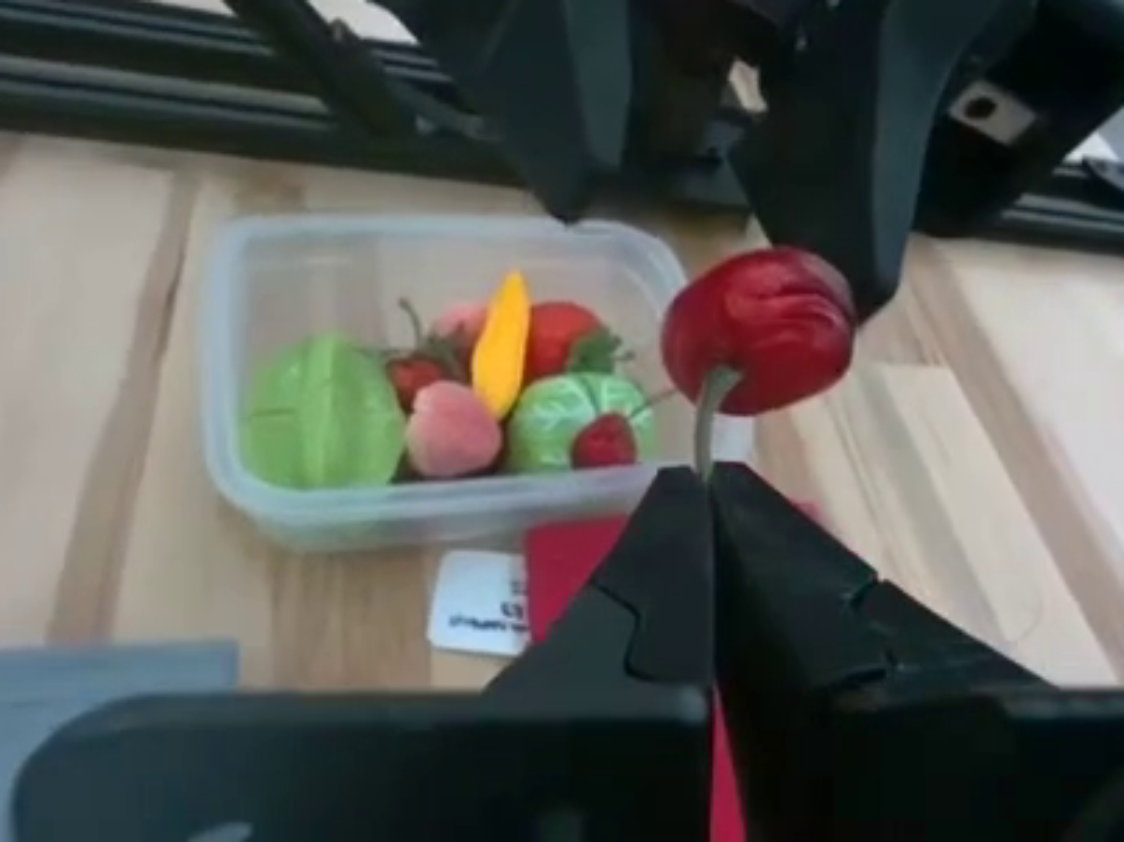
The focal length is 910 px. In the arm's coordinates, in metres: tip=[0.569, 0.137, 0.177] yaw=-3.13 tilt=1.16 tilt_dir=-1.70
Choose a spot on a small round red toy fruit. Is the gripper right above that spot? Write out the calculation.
Small round red toy fruit: pixel (759, 320)
Spot straight below the gripper: below the image
Gap right in the image ≈ 0.004 m
Gap up in the image ≈ 0.019 m
Image right, in the arm's axes = (cos(yaw), sin(yaw)) = (cos(-3.13), sin(-3.13)) = (-1.000, -0.012)
Image up, in the arm's axes = (-sin(yaw), cos(yaw)) = (0.012, -1.000)
Move = gap right × image right + gap up × image up = 0.004 × (-1.000, -0.012) + 0.019 × (0.012, -1.000) = (-0.004, -0.019) m
Target = tip + move = (0.569, 0.137) + (-0.004, -0.019) = (0.565, 0.118) m
Distance to move = √((-0.004)² + (-0.019)²) = 0.019 m
Lined up (within 0.02 m)? 0.019 < 0.02, so yes
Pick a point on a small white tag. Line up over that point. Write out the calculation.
Small white tag: pixel (479, 600)
Spot straight below the gripper: below the image
Gap right in the image ≈ 0.000 m
Gap up in the image ≈ 0.082 m
Image right, in the arm's axes = (cos(yaw), sin(yaw)) = (cos(-3.13), sin(-3.13)) = (-1.000, -0.012)
Image up, in the arm's axes = (-sin(yaw), cos(yaw)) = (0.012, -1.000)
Move = gap right × image right + gap up × image up = 0.000 × (-1.000, -0.012) + 0.082 × (0.012, -1.000) = (0.001, -0.082) m
Target = tip + move = (0.569, 0.137) + (0.001, -0.082) = (0.570, 0.055) m
Distance to move = √(0.001² + (-0.082)²) = 0.082 m
Lined up before the move (within 0.02 m)? 0.082 ≥ 0.02, so no
